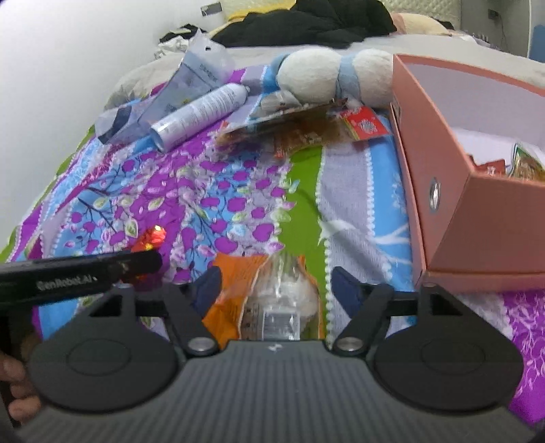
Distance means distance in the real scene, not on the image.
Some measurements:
Question: How far is the spot at pixel [441, 264] located from the spot at pixel [295, 241]?
Answer: 131 millimeters

Question: What's the camera depth reading for the spot at pixel [200, 249]?
Answer: 232 millimeters

Question: Is the spot at pixel [133, 228] less than 400 millimeters from the camera?
Answer: Yes

Question: When you look at this picture and think about how far things are from the camera, which would you say is nearer, the spot at pixel [295, 241] or the spot at pixel [441, 264]?
Answer: The spot at pixel [441, 264]

Question: Which is at a greater distance from the camera, the spot at pixel [289, 14] or the spot at pixel [254, 200]?
Answer: The spot at pixel [289, 14]

